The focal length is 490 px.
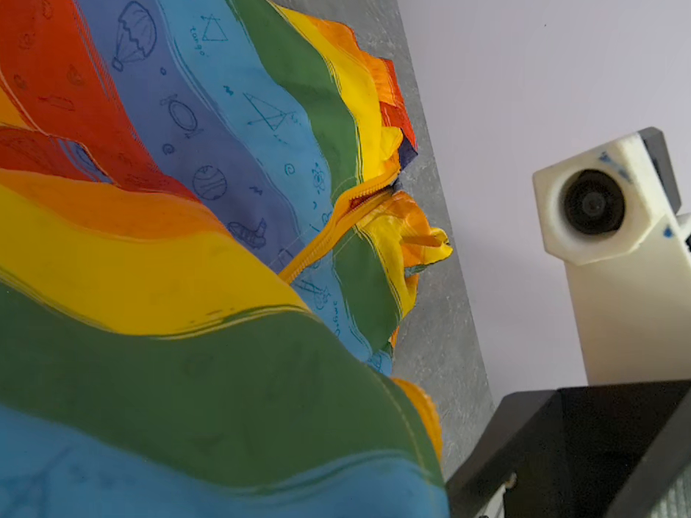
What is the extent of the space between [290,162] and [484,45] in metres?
0.522

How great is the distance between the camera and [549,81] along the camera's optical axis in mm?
688

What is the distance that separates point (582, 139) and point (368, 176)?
16.64 inches

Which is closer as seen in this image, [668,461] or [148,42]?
[668,461]

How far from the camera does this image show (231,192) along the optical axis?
0.301m

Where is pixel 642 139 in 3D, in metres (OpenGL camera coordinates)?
(0.079, 0.030, -0.122)

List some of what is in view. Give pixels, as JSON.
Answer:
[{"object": "jacket", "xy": [28, 327]}]

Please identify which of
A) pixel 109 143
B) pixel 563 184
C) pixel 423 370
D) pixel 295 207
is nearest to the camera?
pixel 563 184

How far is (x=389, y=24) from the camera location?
0.702m

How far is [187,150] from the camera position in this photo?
287 millimetres

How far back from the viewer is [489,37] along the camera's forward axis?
2.370ft

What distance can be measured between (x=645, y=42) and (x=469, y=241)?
1.137ft

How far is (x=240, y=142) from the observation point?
0.302 metres

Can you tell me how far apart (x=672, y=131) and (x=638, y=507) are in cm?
69.2

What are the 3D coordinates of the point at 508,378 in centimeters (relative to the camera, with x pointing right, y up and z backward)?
(25.6, -17.5, -73.0)

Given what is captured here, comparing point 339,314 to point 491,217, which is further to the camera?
point 491,217

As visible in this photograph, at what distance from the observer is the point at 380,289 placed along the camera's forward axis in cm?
40.8

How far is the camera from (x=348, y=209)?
392 mm
